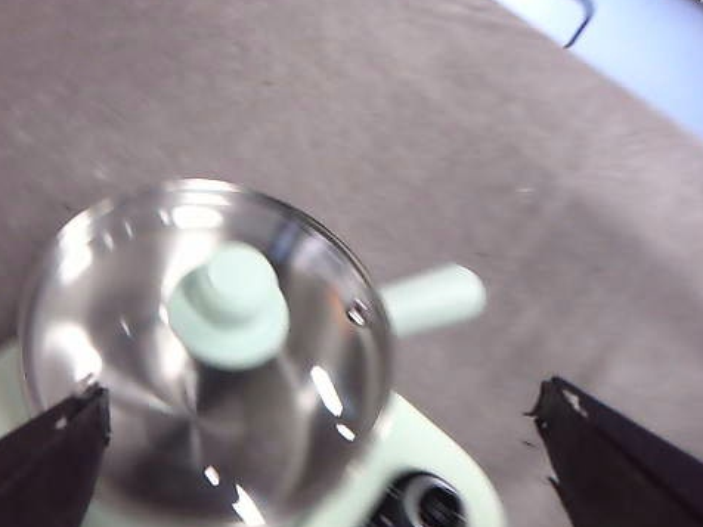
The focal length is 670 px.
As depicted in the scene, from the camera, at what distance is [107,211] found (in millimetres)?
293

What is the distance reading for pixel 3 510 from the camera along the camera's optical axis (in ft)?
0.291

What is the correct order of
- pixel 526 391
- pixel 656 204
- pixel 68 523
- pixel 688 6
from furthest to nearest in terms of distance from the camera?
pixel 688 6, pixel 656 204, pixel 526 391, pixel 68 523

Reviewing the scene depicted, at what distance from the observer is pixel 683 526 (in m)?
0.082

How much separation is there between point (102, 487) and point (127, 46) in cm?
44.1

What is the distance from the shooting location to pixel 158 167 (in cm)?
50.7

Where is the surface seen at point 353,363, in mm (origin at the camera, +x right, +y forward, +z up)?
(1, 303, -45)

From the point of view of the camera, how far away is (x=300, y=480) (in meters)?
0.266

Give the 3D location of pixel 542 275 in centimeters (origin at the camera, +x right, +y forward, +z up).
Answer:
(16.1, 57.5, -1.0)

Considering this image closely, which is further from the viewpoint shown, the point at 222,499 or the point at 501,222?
the point at 501,222

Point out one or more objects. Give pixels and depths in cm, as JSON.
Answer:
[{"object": "lid", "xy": [231, 307], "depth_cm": 25.4}]

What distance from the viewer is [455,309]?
37.6 cm

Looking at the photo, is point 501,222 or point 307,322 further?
point 501,222

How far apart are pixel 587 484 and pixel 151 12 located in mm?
606

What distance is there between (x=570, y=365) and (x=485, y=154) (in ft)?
0.721

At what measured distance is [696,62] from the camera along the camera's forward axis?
8.584ft

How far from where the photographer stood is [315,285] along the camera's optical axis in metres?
0.315

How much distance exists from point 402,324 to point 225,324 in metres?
0.127
